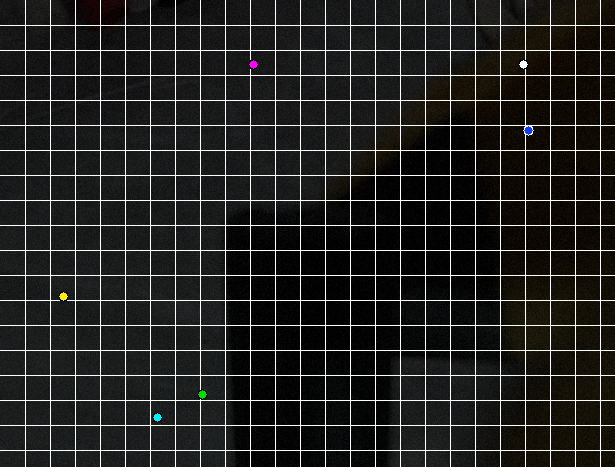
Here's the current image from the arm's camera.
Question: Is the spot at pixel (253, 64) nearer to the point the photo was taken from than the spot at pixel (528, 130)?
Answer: No.

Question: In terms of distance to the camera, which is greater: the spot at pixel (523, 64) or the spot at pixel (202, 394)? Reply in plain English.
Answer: Ranking the spot at pixel (523, 64) and the spot at pixel (202, 394) by depth, the farther comes out as the spot at pixel (202, 394).

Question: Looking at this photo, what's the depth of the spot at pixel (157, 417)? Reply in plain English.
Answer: The distance from the camera to the spot at pixel (157, 417) is 9.5 in.

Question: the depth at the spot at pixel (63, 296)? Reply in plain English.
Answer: The range from the camera to the spot at pixel (63, 296) is 9.5 in.

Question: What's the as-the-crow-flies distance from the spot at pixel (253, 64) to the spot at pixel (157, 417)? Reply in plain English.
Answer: A straight line from the spot at pixel (253, 64) to the spot at pixel (157, 417) would be 6.6 in long.

